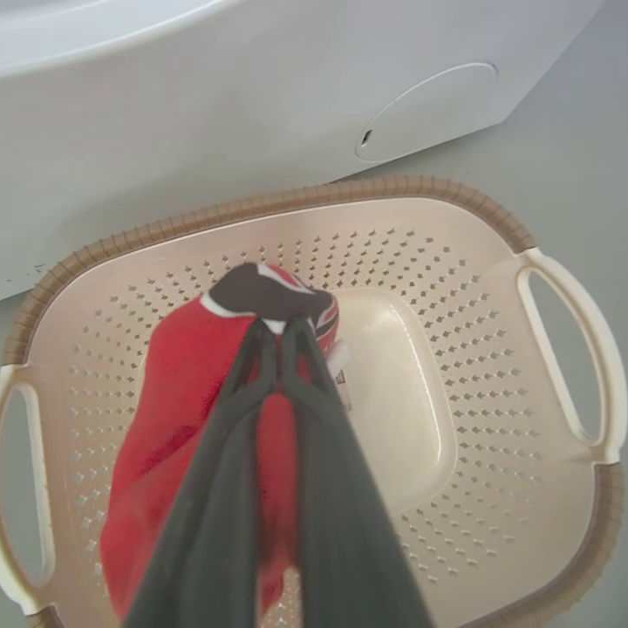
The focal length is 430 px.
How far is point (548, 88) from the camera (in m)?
0.459
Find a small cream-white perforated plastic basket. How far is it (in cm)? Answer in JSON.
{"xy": [274, 202], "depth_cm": 25.1}
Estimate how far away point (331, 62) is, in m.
0.232
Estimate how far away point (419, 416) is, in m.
0.362
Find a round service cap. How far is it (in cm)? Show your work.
Location: (426, 109)
Opposite edges: (365, 133), (493, 89)
Size in the image = sqrt((493 - 365)^2 + (133 - 89)^2) = 135 px
Real size: about 10.2 cm
Depth = focal length * real size / size in the image = 430 * 10.2 / 135 = 32.5 cm
